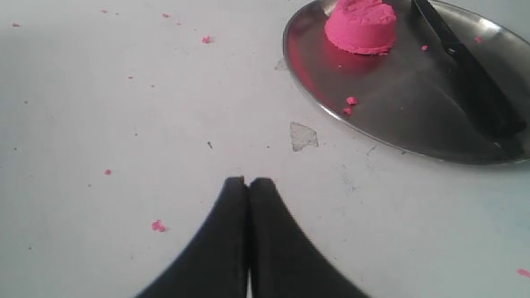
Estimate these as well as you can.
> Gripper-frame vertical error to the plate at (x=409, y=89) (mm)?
The gripper's vertical error to the plate at (x=409, y=89), expressed in its own frame, is 63 mm down.
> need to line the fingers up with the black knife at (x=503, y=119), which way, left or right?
My answer: right.
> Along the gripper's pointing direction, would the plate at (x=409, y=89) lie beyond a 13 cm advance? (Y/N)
Y
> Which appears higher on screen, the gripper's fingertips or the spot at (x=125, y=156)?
The spot at (x=125, y=156) is higher in the image.
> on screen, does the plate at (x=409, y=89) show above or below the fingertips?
In the picture, the plate at (x=409, y=89) is above the fingertips.
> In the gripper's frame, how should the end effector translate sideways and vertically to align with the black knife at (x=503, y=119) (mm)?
It's 201 mm to the right and 69 mm down in the gripper's frame.
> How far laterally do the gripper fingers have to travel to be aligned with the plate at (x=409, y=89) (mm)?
Maybe 146 mm to the right.
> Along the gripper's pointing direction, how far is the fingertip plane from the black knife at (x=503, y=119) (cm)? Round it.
22 cm along the approach axis.
